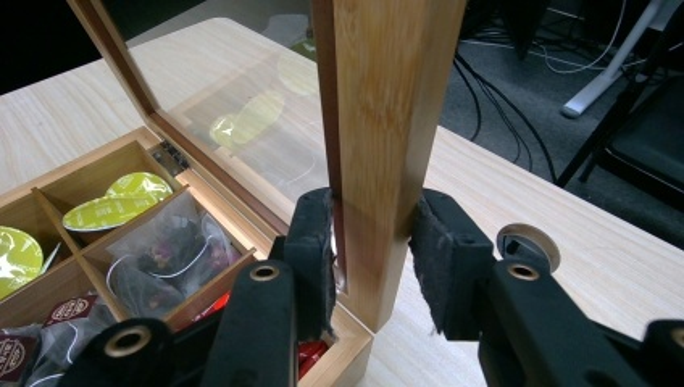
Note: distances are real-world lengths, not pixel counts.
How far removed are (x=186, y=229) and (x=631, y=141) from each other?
33.44 inches

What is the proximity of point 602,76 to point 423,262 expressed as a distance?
193.0 cm

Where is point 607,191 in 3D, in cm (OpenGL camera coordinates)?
(88.3, 0.6, -115.5)

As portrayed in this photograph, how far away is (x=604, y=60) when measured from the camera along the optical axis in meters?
1.680

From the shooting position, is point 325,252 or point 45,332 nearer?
point 325,252

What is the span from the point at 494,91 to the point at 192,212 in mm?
1583

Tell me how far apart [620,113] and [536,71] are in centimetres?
104.5

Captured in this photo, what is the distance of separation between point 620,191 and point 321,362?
4.488 feet

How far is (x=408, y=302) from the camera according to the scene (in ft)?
0.842

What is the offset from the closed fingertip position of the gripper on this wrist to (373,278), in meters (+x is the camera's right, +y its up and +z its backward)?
(0.002, -0.023, -0.010)

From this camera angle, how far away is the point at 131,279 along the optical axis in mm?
191

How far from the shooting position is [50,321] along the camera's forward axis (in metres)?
0.172

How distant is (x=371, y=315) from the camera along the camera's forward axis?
0.518 ft

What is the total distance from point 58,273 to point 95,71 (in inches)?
14.49

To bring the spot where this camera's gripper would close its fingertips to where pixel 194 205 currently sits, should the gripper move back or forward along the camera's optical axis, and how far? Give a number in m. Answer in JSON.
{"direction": "forward", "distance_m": 0.108}

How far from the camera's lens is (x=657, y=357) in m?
0.054

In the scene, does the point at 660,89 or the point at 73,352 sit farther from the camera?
the point at 660,89

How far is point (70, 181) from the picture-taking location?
237mm

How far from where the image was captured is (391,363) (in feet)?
0.753

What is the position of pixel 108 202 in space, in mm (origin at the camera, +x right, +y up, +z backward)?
(-155, -6, -232)

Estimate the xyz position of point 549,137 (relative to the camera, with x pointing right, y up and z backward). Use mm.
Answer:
(797, 212, -1337)

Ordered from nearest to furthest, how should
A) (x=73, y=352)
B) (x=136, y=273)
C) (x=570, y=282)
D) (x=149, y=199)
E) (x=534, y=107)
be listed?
(x=73, y=352) → (x=136, y=273) → (x=149, y=199) → (x=570, y=282) → (x=534, y=107)

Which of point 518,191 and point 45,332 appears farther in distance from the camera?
point 518,191

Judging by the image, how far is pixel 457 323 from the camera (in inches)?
3.02

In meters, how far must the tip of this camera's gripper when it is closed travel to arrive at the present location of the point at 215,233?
0.131

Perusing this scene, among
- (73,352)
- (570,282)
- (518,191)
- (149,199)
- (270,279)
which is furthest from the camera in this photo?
(518,191)

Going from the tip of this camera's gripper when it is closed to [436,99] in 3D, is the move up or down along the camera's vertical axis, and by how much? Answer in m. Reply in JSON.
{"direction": "up", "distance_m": 0.025}
